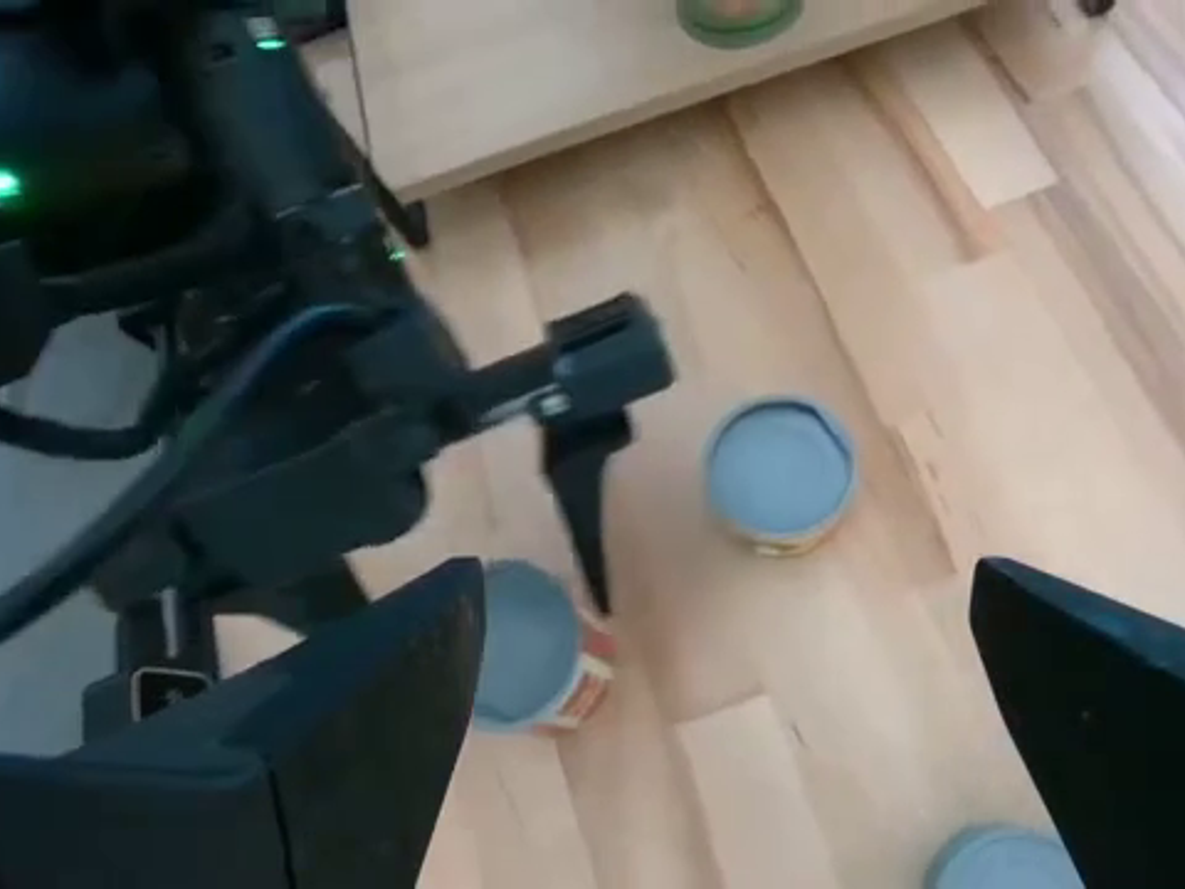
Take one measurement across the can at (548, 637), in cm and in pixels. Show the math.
Actual size ≈ 5.6 cm
Opposite edges: (539, 731), (554, 579)
Apparent size = √((554 - 539)² + (731 - 579)²) = 153 px
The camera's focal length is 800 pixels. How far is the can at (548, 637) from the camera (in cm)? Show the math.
Depth = focal length × actual size / apparent size = 800 × 5.6 / 153 = 29.3 cm
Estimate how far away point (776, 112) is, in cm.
44.3
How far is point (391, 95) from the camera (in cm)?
42.9
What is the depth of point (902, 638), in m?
0.33
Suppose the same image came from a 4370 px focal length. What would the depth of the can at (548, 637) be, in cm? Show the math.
Depth = focal length × actual size / apparent size = 4370 × 5.6 / 153 = 159.9 cm
